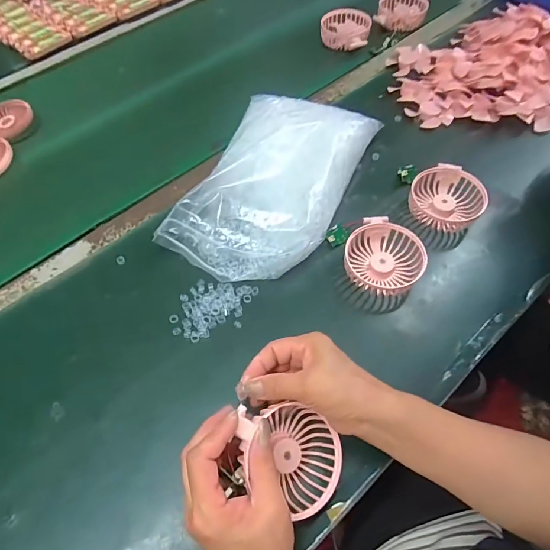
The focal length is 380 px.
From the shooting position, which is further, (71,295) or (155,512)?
(71,295)

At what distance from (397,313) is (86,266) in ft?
1.245

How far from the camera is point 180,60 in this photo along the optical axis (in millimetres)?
750

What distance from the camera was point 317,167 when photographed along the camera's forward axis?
47.5cm

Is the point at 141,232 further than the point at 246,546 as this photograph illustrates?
Yes

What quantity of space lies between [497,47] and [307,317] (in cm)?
56.1

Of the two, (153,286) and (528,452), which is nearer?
(528,452)

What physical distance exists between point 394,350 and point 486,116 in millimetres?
411

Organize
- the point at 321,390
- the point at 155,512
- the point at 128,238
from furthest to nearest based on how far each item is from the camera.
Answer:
the point at 128,238
the point at 155,512
the point at 321,390

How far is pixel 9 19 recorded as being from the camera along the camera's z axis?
0.814 metres

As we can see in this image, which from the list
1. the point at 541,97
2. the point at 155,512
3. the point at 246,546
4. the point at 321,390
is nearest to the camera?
the point at 246,546

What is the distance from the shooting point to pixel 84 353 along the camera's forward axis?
0.404m

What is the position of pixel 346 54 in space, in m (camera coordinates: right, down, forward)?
(0.134, -0.412, 0.727)

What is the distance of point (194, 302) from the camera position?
0.432 m

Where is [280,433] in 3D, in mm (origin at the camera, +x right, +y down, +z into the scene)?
(4, 140, 331)

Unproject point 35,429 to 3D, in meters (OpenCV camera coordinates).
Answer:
(-0.234, 0.151, 0.361)

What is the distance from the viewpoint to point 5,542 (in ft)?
1.019

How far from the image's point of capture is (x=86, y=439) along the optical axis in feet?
1.184

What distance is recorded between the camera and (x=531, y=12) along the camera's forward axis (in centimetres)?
68.7

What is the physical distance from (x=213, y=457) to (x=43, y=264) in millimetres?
353

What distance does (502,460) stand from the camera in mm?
286

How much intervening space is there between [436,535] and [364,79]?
65.5cm

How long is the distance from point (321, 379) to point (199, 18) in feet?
2.786
